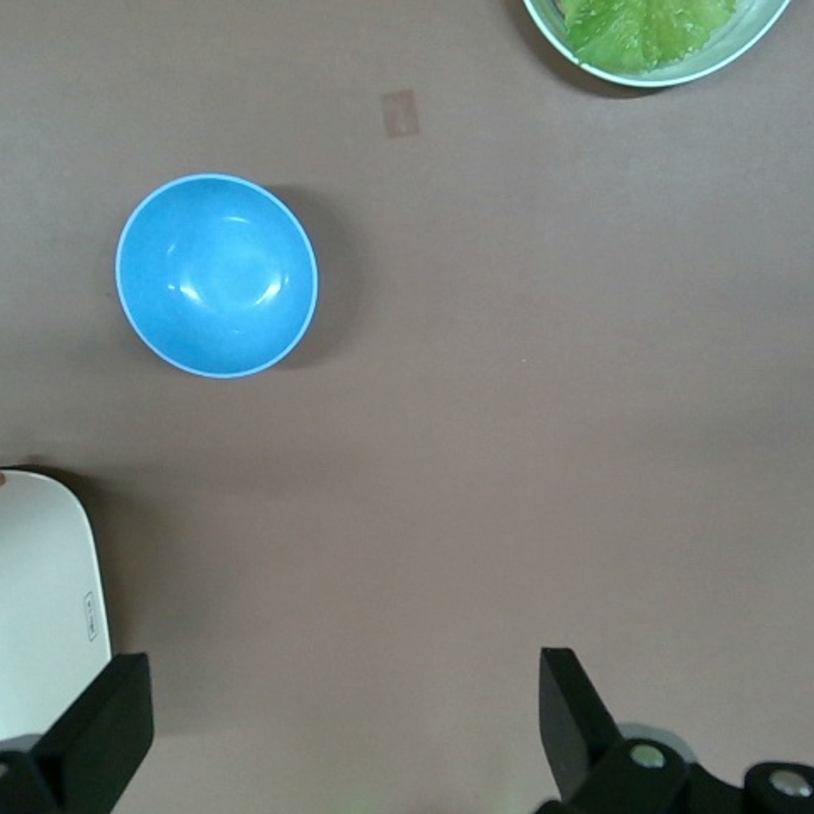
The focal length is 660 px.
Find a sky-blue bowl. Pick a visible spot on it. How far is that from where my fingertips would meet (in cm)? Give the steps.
Where the fingertips would meet: at (348, 662), depth ≈ 16.4 cm
Sky-blue bowl: at (217, 267), depth ≈ 47.8 cm
Forward = object depth − fingertip depth = 47.8 − 16.4 = 31.4 cm
Right of the fingertips ≈ -11.5 cm
Down from the fingertips ≈ -17.0 cm
Total distance = √(forward² + right² + down²) = √(31.4² + (-11.5)² + (-17.0)²) = 37.5 cm
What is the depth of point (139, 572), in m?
0.562
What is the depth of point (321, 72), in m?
0.451
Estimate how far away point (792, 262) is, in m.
0.491
